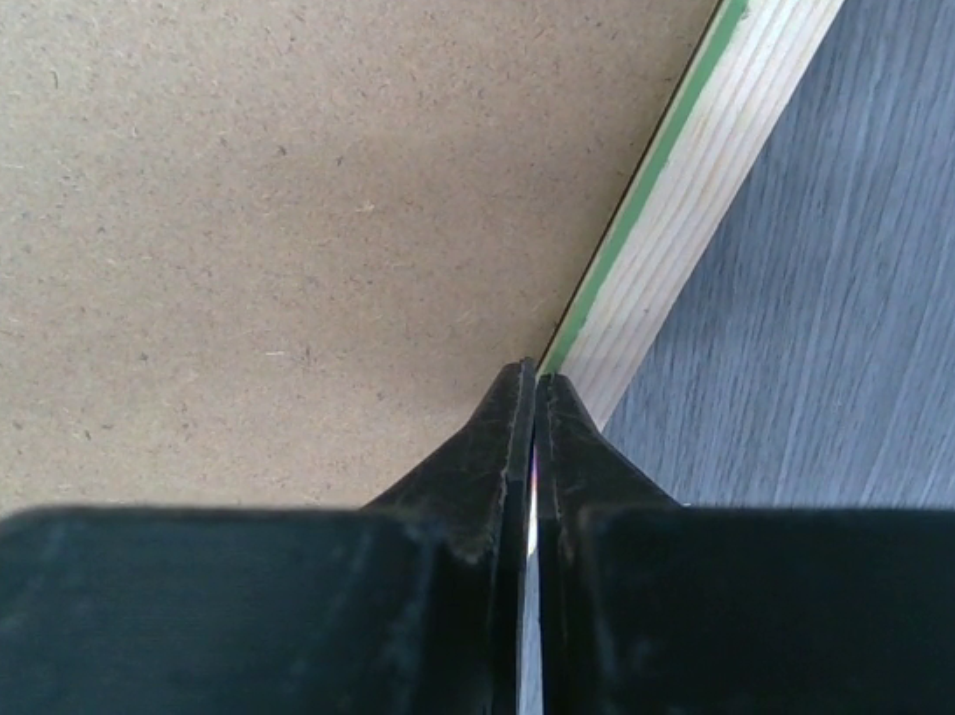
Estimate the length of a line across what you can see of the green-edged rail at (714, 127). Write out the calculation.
Real span ≈ 1.7 cm
Endpoints: (672, 104), (759, 152)
Span in the image = sqrt((759 - 672)^2 + (152 - 104)^2) = 99 px
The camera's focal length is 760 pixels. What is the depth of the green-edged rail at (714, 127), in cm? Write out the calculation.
Depth = focal length * real span / span in the image = 760 * 1.7 / 99 = 13.1 cm
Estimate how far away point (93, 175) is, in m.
0.130
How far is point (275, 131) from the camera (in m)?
0.131
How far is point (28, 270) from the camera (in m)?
0.137
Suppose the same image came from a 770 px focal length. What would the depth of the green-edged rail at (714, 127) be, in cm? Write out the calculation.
Depth = focal length * real span / span in the image = 770 * 1.7 / 99 = 13.2 cm
